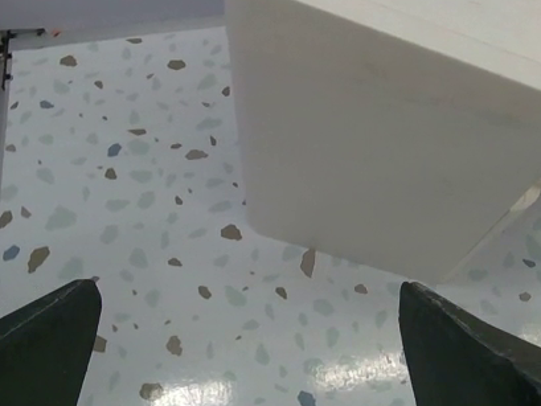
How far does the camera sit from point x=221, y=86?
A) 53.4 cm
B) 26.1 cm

A

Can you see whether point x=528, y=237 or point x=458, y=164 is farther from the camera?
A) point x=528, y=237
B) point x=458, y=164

A

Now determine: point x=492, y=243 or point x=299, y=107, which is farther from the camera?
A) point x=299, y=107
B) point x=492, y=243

B

